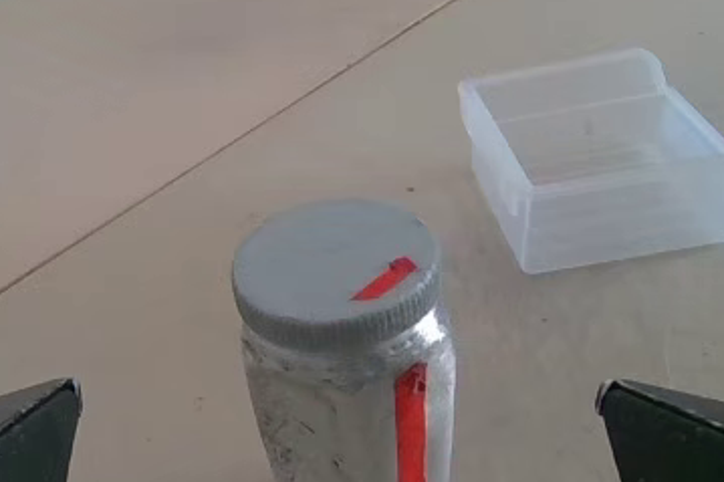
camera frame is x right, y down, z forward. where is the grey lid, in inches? (0.3, -0.8, 7.2)
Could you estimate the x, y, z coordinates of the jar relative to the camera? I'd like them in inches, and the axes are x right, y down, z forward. (0.7, -0.1, 6.9)
